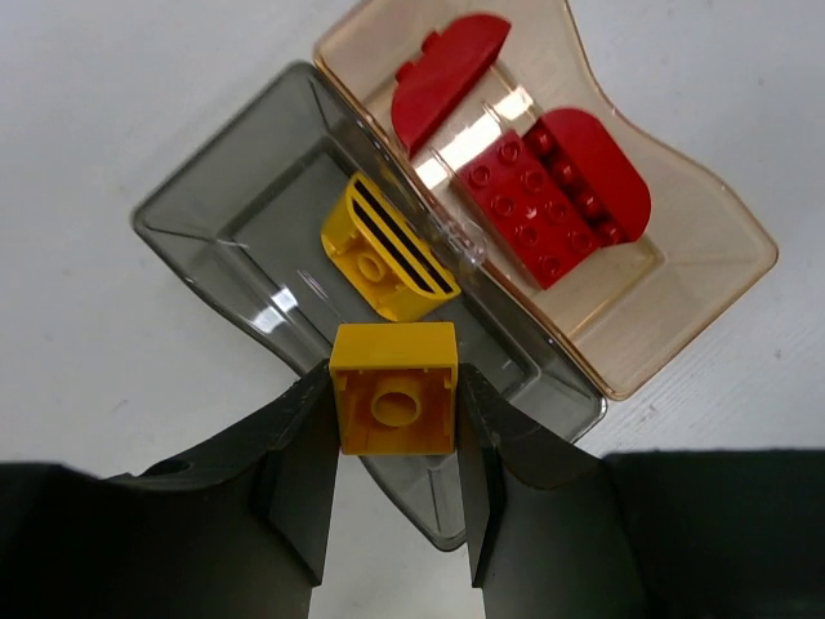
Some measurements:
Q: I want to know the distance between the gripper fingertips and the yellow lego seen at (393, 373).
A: 1.7 centimeters
